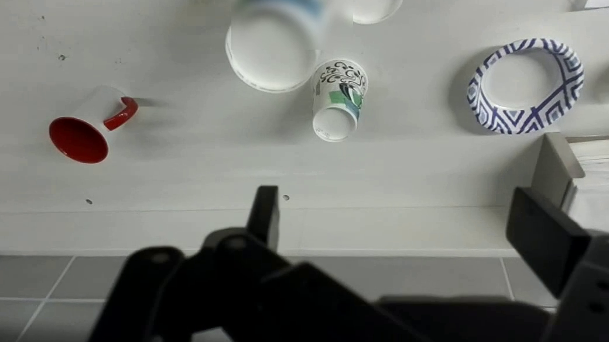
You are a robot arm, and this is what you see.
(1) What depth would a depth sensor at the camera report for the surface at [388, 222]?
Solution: Depth: 80.5 centimeters.
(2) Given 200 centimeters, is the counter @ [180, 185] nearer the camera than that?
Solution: yes
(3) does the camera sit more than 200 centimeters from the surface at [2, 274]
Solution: no
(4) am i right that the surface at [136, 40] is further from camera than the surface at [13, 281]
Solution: no
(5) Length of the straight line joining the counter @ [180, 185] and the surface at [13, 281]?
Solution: Close to 36.1 centimeters.
